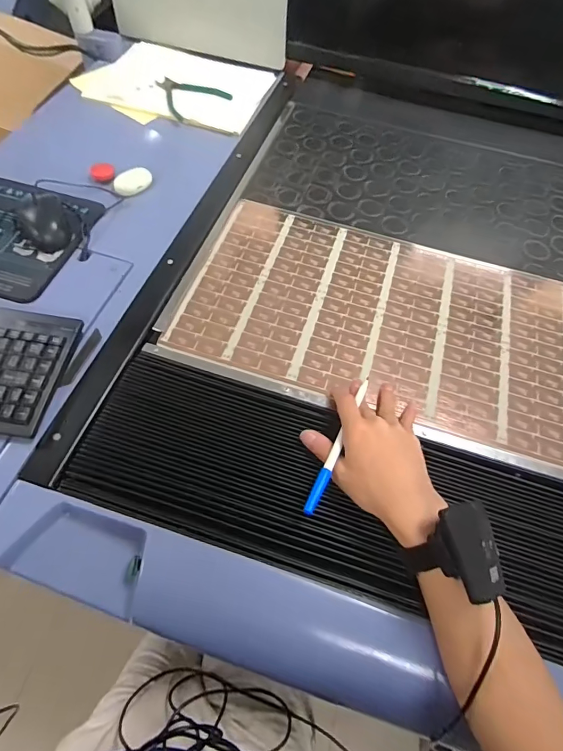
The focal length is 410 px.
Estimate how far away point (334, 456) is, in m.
0.421
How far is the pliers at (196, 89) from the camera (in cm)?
78.9
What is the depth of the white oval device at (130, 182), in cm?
68.7
